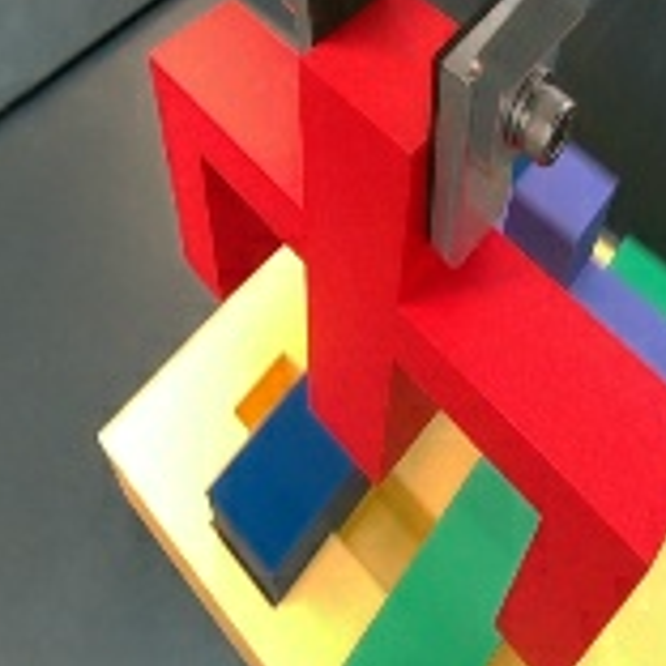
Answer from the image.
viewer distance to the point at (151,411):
30.2 centimeters
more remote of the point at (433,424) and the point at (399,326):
The point at (433,424)
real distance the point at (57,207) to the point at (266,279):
17.2 centimeters
